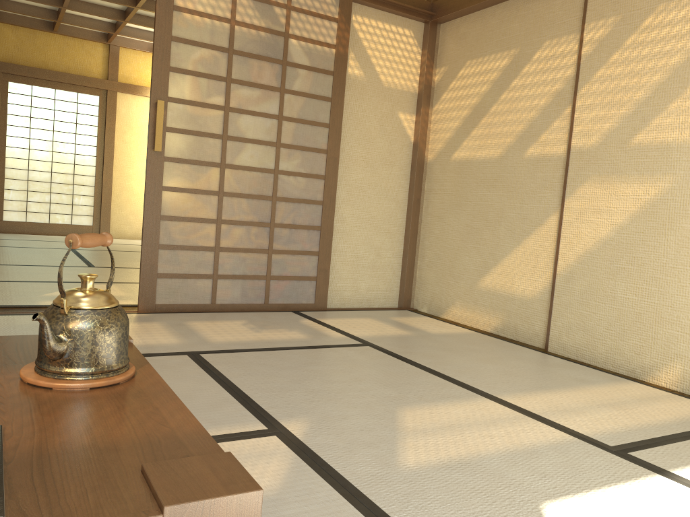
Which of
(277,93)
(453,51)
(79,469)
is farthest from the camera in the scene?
(453,51)

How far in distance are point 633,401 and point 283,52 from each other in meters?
2.93

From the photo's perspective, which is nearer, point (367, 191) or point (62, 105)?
point (367, 191)

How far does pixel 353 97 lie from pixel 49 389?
3.60 metres

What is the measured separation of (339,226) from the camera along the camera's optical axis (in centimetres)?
444

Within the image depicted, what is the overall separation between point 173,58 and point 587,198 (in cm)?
257

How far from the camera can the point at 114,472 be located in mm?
823

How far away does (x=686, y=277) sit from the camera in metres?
2.89

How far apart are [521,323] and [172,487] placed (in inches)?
131

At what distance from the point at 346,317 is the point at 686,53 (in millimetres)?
2472

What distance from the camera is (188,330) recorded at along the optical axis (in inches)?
129

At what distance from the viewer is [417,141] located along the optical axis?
4.64m

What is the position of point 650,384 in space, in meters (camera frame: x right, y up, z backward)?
(1.53, -0.63, -2.99)

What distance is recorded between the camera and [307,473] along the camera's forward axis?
1.64m

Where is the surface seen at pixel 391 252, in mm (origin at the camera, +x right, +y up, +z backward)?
(369, 50, -4708)

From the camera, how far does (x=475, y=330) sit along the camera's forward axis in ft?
13.4

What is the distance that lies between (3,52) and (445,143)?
6.92 metres

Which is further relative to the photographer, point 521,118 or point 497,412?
point 521,118

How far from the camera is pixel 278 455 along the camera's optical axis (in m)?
1.74

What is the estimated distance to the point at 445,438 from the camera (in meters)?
1.99

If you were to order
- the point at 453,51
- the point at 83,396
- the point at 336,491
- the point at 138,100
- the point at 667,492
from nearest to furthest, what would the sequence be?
the point at 83,396 → the point at 336,491 → the point at 667,492 → the point at 453,51 → the point at 138,100

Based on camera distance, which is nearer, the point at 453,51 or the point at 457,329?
the point at 457,329

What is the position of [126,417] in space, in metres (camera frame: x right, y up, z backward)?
(-0.38, -0.27, -1.03)
